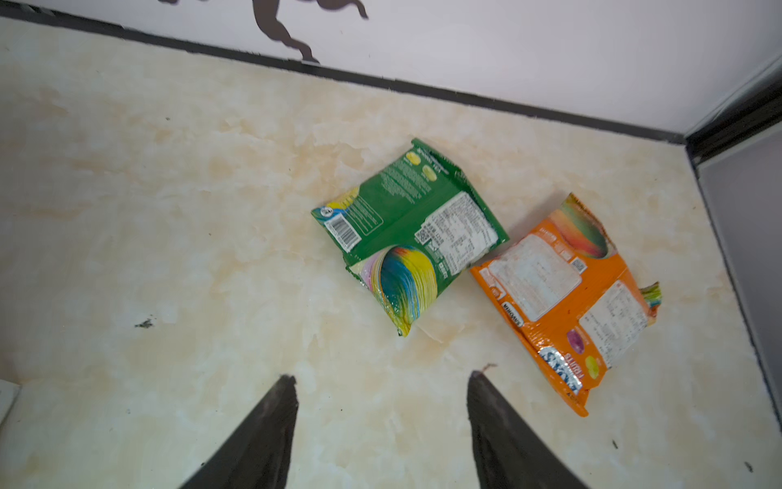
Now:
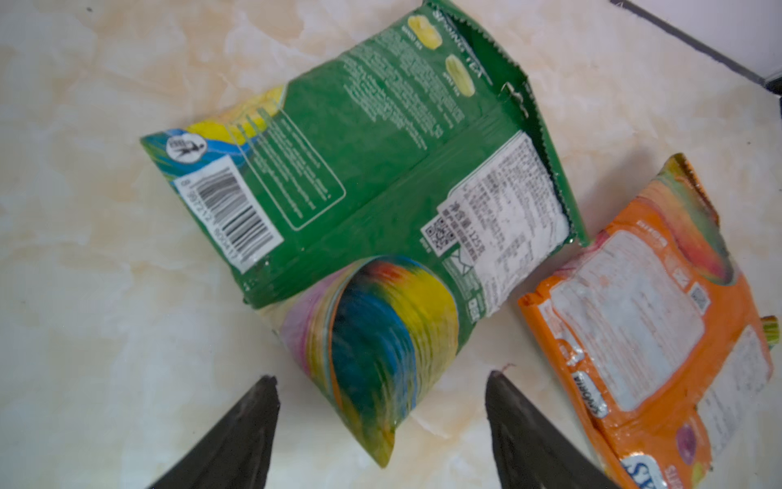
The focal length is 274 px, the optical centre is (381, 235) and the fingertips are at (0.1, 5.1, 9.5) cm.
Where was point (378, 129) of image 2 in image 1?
[395, 198]
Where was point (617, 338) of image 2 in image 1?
[523, 283]
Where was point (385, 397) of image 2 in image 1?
[403, 300]
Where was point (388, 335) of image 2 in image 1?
[402, 275]
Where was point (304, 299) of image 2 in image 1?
[369, 261]
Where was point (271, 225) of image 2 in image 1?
[357, 234]
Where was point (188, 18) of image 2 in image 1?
[320, 166]
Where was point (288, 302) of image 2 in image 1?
[363, 262]
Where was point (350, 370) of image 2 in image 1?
[388, 287]
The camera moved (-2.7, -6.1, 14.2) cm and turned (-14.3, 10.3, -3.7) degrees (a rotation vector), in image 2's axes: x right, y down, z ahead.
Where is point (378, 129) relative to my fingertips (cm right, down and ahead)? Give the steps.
Match in image 1: (395, 198)
Lens distortion: small
Without the rotation = (395, 198) rotated by (14.3, -10.3, 3.7) degrees = (349, 123)
Disparity in x = 349 - 378 = -29 px
Pixels from centre = 349 - 381 = -32 px
Depth = (focal length * move right - pixels from centre * move ahead) / disparity = (274 * (-2.7) - (-32) * 14.2) / (-29) = (-739.8 - (-454.4)) / (-29) = -285.4 / (-29) = 9.8 cm
Right of the camera ~ -0.1 cm
Down from the camera ~ -3.5 cm
From the fingertips = (right, down, depth) - fingertips = (-0.1, -3.5, 9.8) - (0.1, 5.1, 9.5) = (-0.2, -8.6, 0.3) cm
Between the fingers? no
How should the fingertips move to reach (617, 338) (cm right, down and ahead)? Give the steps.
Match in image 1: (523, 283)
Lens distortion: small
Without the rotation = (523, 283) rotated by (14.3, -10.3, 3.7) degrees = (463, 220)
Disparity in x = 463 - 617 = -154 px
Pixels from centre = 463 - 381 = 82 px
Depth = (focal length * move right - pixels from centre * move ahead) / disparity = (274 * (-2.7) - 82 * 14.2) / (-154) = (-739.8 - 1164.4) / (-154) = -1904.2 / (-154) = 12.4 cm
Right of the camera ~ 10.7 cm
Down from the camera ~ 4.3 cm
From the fingertips = (right, down, depth) - fingertips = (10.7, 4.3, 12.4) - (0.1, 5.1, 9.5) = (10.6, -0.8, 2.9) cm
Between the fingers? no
